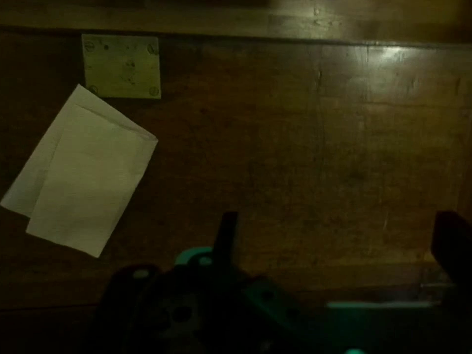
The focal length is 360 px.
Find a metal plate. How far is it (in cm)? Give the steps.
Location: (121, 57)
Edge pixels: (84, 65), (158, 67)
Size in pixels = √((158 - 84)² + (67 - 65)²) = 74 px
Real size ≈ 8.0 cm
Depth = focal length × real size / size in pixels = 360 × 8.0 / 74 = 38.9 cm
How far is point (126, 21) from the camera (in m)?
1.08
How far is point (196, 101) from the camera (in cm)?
42.4
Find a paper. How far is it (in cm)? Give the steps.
Location: (70, 190)
Edge pixels: (43, 238), (123, 116)
Size in pixels = √((123 - 43)² + (238 - 116)²) = 146 px
Real size ≈ 18.2 cm
Depth = focal length × real size / size in pixels = 360 × 18.2 / 146 = 44.9 cm
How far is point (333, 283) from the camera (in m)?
0.52
